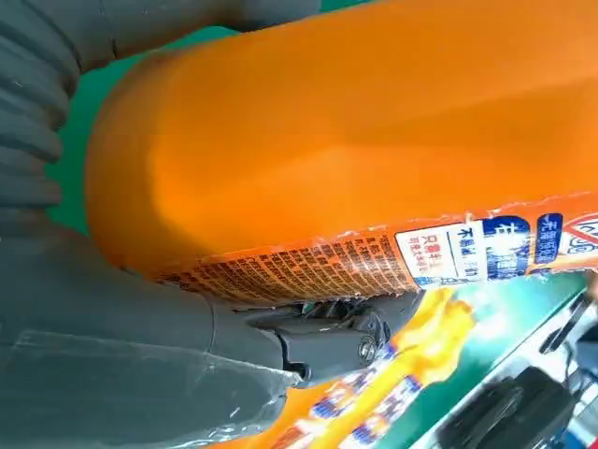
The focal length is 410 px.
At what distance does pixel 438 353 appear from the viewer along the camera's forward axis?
391mm

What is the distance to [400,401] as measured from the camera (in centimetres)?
39.7

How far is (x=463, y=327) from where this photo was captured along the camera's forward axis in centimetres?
41.0

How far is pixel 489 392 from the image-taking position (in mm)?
712

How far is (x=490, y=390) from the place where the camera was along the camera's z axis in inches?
28.18

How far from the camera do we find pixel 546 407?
0.741 meters

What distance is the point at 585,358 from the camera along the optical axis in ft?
3.142
